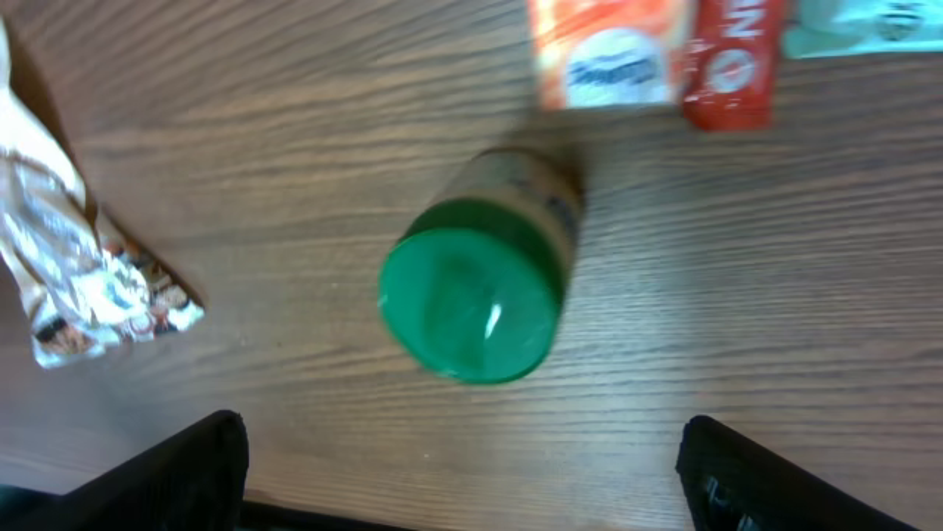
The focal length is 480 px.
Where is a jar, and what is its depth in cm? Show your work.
Pixel: (475, 301)
Endpoints: (401, 237), (570, 280)
Apparent size = √((570 - 401)² + (280 - 237)²) = 174 px
True size ≈ 5.8 cm
Depth = focal length × true size / apparent size = 480 × 5.8 / 174 = 16.0 cm
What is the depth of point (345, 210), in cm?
26.1
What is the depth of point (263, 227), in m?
0.288
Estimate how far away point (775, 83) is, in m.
0.172
